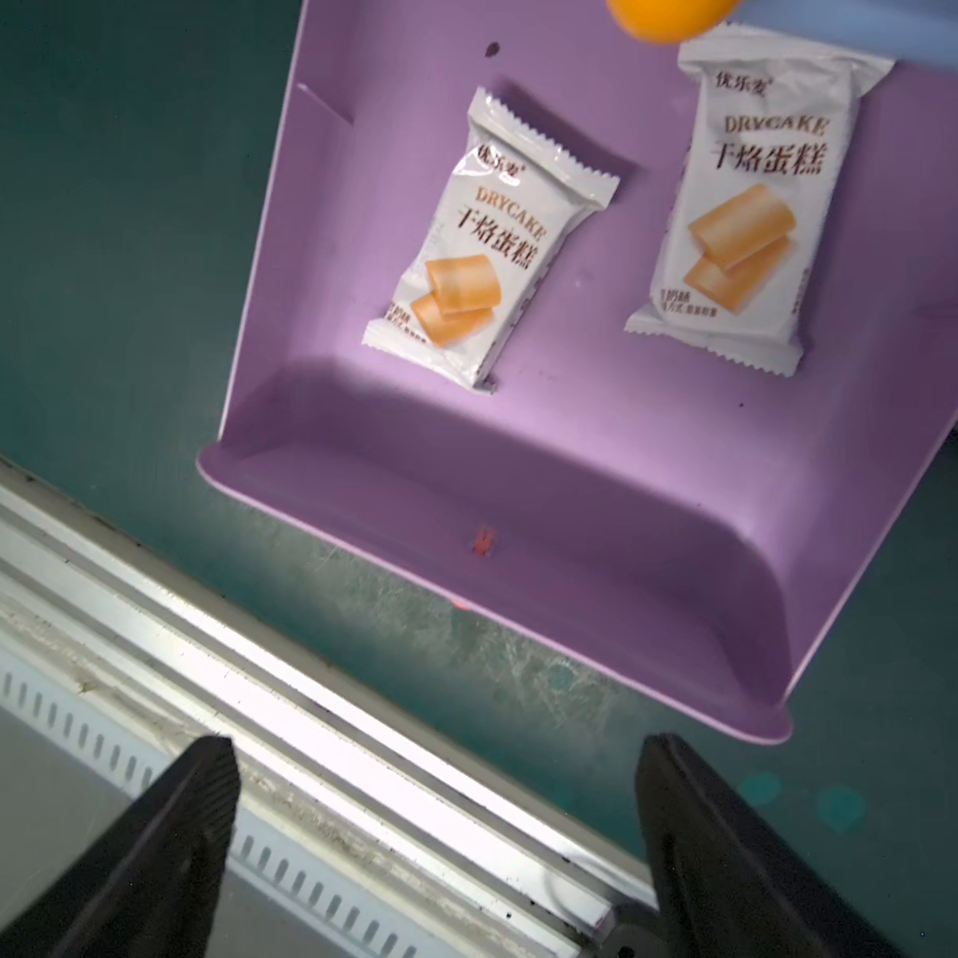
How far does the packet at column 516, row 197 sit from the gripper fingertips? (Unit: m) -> 0.166
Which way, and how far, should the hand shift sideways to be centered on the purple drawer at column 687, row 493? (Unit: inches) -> 3.8 to the right
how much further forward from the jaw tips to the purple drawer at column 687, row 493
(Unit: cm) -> 11.5
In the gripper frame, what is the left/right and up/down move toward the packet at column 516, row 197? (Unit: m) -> 0.029 to the right; 0.085 up
